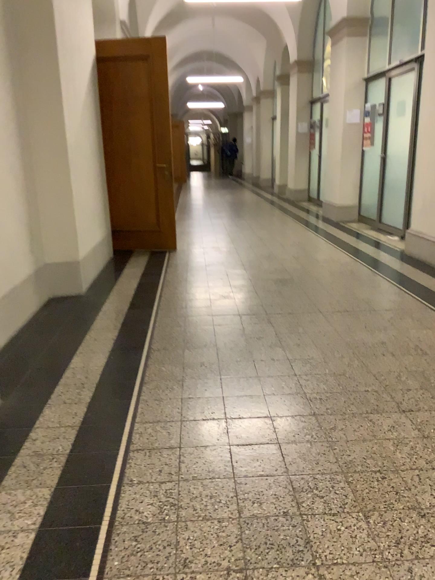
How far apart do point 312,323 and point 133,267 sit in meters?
2.23

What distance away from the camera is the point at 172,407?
87.1 inches

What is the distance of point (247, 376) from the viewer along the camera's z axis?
8.23ft

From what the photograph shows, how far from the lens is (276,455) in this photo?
1.84 meters

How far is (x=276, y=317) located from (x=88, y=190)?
240cm

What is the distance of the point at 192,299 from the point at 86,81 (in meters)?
2.41

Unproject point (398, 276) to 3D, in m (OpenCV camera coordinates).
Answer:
(1.60, -0.06, 4.21)

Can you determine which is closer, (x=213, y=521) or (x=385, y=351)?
(x=213, y=521)

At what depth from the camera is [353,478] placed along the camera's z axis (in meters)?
1.71

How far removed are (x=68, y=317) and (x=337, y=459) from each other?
2248mm

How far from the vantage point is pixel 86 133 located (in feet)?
15.1

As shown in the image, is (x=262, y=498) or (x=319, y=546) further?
(x=262, y=498)

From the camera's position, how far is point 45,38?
11.8 ft

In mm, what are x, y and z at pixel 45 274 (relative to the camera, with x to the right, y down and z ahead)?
(-1352, -75, 3793)

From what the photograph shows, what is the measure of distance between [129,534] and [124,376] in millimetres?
1111

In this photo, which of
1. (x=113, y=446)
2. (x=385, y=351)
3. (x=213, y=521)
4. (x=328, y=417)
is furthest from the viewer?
(x=385, y=351)

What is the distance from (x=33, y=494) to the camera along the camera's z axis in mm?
1649

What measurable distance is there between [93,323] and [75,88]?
2.23 meters

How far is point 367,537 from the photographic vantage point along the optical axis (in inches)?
57.6

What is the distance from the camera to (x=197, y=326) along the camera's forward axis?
10.5ft

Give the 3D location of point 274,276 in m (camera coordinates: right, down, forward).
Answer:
(0.52, -0.06, 4.30)

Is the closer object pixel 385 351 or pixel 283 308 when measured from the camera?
pixel 385 351

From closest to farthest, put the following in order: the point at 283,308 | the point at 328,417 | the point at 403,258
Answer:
the point at 328,417 < the point at 283,308 < the point at 403,258
